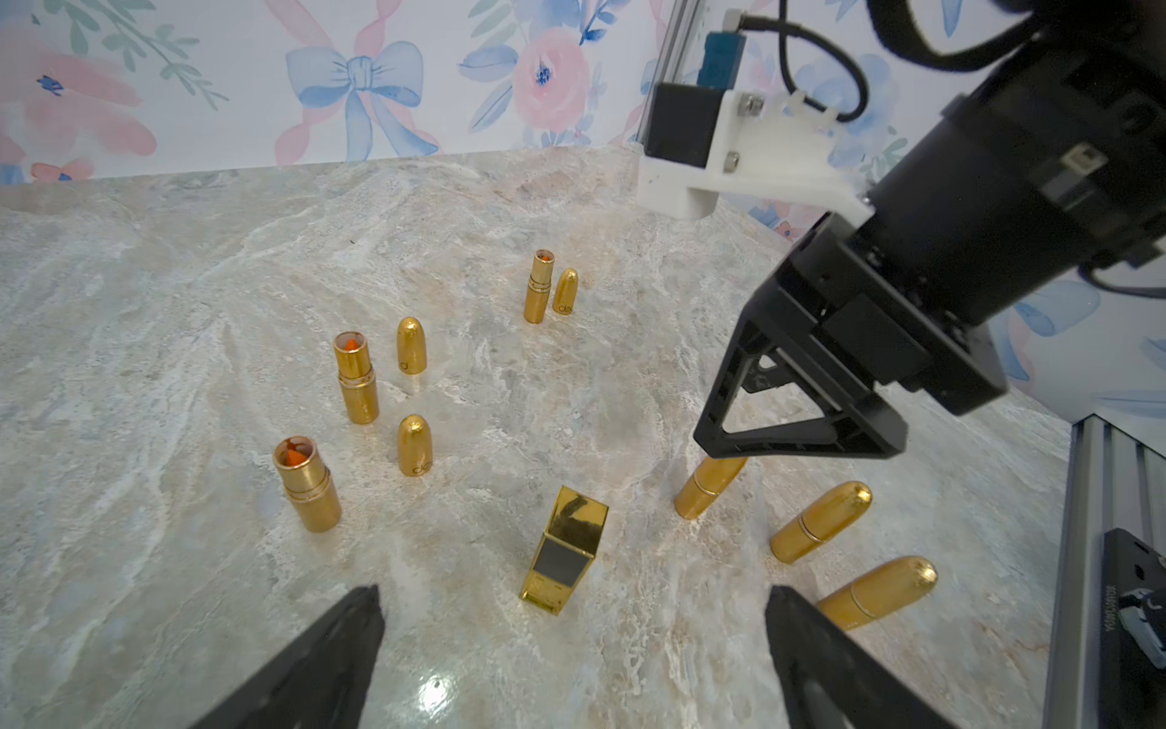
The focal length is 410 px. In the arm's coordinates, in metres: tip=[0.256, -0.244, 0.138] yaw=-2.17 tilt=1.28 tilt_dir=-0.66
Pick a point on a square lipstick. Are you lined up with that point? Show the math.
Square lipstick: pixel (563, 554)
Spot straight below the gripper: (514, 708)
Gap right in the image ≈ 0.009 m
Gap up in the image ≈ 0.039 m
Image right, in the arm's axes = (cos(yaw), sin(yaw)) = (cos(-2.17), sin(-2.17)) = (-0.564, -0.826)
Image up, in the arm's axes = (-sin(yaw), cos(yaw)) = (0.826, -0.564)
Move = gap right · image right + gap up · image up = 0.009 · (-0.564, -0.826) + 0.039 · (0.826, -0.564) = (0.027, -0.029) m
Goal = tip + move = (0.256, -0.244) + (0.027, -0.029) = (0.283, -0.273) m
Length of the move = √(0.027² + (-0.029)²) = 0.040 m
Lined up (within 0.02 m)? 0.040 ≥ 0.02, so no
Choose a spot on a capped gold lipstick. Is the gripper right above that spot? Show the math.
Capped gold lipstick: pixel (705, 490)
Spot straight below the gripper: (514, 708)
Gap right in the image ≈ 0.103 m
Gap up in the image ≈ 0.098 m
Image right, in the arm's axes = (cos(yaw), sin(yaw)) = (cos(-2.17), sin(-2.17)) = (-0.564, -0.826)
Image up, in the arm's axes = (-sin(yaw), cos(yaw)) = (0.826, -0.564)
Move = gap right · image right + gap up · image up = 0.103 · (-0.564, -0.826) + 0.098 · (0.826, -0.564) = (0.023, -0.140) m
Goal = tip + move = (0.256, -0.244) + (0.023, -0.140) = (0.279, -0.384) m
Length of the move = √(0.023² + (-0.140)²) = 0.142 m
Lined up (within 0.02 m)? 0.142 ≥ 0.02, so no
